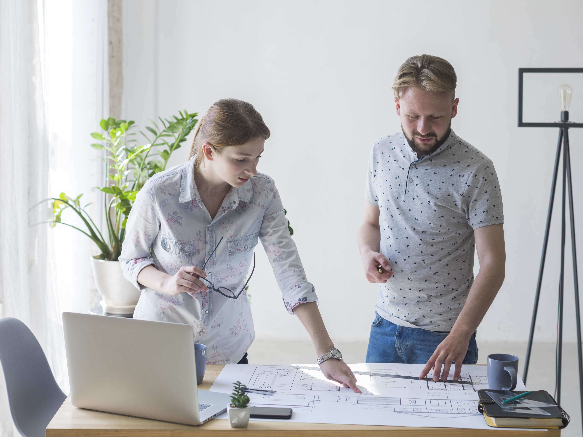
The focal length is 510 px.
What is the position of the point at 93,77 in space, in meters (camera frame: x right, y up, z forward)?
(-1.22, 0.87, 3.19)

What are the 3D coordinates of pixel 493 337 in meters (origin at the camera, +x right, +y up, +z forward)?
(1.58, -0.93, 4.00)

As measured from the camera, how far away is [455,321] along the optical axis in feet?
5.15

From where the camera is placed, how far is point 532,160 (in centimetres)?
389

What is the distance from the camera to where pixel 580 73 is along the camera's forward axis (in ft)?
11.5

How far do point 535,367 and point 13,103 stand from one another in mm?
3521

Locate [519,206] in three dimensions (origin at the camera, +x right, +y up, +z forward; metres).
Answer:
(1.75, 0.09, 3.93)

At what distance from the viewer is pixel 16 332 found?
168 cm

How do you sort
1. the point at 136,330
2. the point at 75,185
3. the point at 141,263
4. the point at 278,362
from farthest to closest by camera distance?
the point at 278,362 → the point at 75,185 → the point at 141,263 → the point at 136,330

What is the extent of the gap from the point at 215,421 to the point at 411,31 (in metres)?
3.45

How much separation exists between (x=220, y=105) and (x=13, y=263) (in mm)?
1403

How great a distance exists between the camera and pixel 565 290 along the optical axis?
3.93m

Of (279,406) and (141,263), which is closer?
(279,406)

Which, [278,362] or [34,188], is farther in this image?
[278,362]

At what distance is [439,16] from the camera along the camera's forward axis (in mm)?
3840

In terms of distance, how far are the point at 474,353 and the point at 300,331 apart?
2.57 meters

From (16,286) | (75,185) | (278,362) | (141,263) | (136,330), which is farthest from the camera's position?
(278,362)

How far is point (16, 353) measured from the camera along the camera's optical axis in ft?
5.39

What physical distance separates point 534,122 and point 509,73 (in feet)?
1.35

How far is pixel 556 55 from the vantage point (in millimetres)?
3807

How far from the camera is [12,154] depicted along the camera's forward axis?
7.55ft

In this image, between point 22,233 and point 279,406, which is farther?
point 22,233

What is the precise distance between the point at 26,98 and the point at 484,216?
2.08 metres
